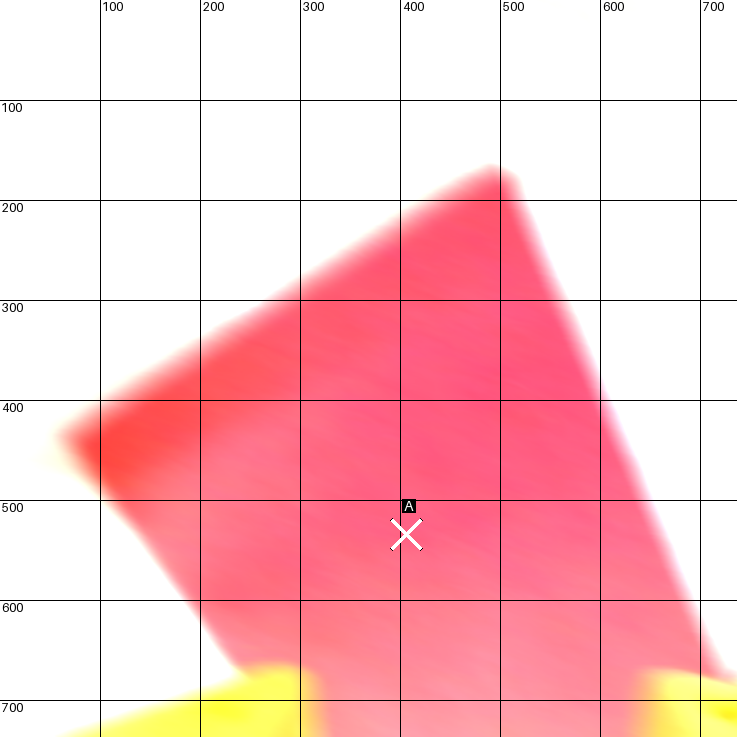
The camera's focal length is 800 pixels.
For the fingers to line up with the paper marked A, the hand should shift 1.3 cm to the left.
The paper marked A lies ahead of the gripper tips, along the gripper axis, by 5.5 cm.
